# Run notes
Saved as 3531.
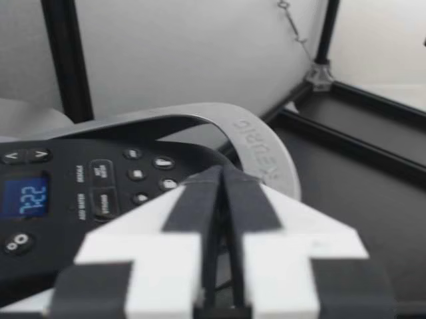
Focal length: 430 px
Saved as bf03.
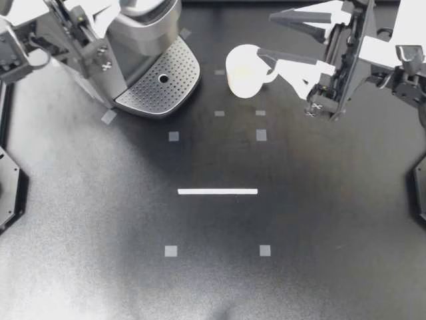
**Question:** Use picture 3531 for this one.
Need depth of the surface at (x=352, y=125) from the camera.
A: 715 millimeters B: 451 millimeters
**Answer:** A

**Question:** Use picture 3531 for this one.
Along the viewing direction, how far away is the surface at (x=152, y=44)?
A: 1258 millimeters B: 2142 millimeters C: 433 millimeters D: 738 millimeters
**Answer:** C

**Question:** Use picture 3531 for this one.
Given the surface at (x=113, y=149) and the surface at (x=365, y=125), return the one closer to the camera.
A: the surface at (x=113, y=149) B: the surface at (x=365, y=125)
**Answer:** A

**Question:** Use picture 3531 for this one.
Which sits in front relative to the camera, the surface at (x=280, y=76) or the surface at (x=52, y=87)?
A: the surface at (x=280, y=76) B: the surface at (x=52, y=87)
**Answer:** B

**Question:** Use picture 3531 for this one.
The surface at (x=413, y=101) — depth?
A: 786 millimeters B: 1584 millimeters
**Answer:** A

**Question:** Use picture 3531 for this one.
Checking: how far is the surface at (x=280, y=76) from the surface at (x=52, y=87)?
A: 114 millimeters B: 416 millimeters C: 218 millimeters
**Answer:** B

